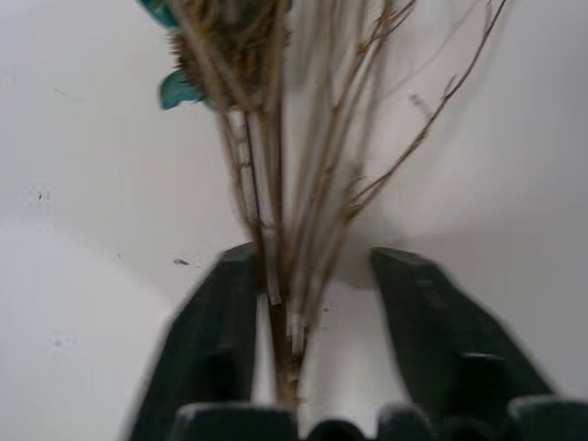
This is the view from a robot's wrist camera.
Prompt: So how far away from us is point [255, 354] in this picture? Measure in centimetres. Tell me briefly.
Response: 8.2 cm, roughly.

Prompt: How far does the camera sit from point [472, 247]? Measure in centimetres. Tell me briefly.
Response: 11.0 cm from the camera.

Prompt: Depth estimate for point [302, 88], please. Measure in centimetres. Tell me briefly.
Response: It's 10.9 cm away.

